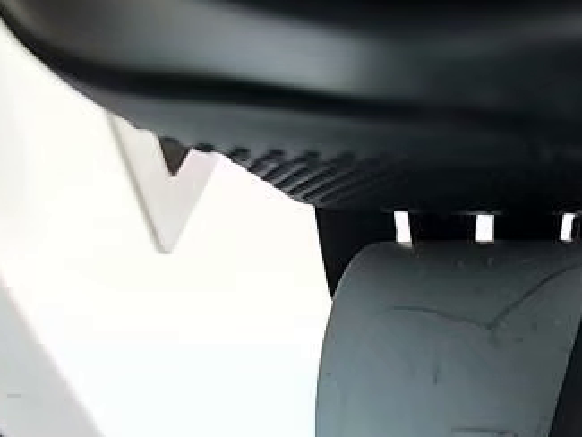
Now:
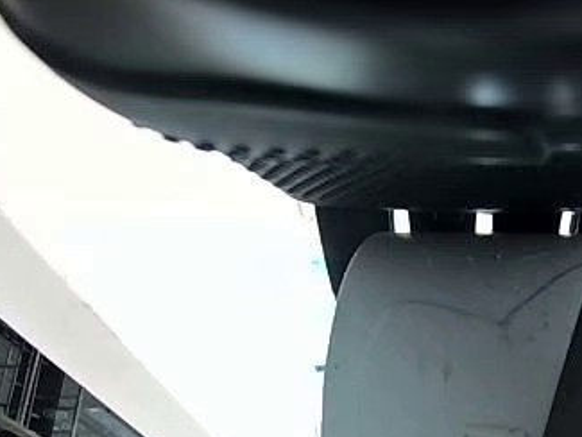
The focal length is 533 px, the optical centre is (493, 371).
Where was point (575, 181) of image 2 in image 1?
on the gripper
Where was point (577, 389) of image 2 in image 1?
on the gripper
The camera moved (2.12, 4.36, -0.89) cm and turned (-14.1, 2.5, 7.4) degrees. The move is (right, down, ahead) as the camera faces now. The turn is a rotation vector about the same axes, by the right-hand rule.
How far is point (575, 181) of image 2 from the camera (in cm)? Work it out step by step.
In image 1: it moves with the camera, so can't triangulate
Depth by eye ≈ 6.7 cm
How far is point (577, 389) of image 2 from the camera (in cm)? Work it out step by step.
In image 1: it moves with the camera, so can't triangulate
Depth by eye ≈ 6.1 cm
